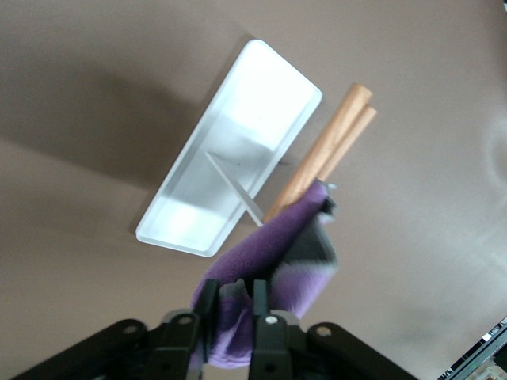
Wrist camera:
Quick check: the rods at (326, 150) or the towel at (277, 261), which is closer to the claw?
=> The towel
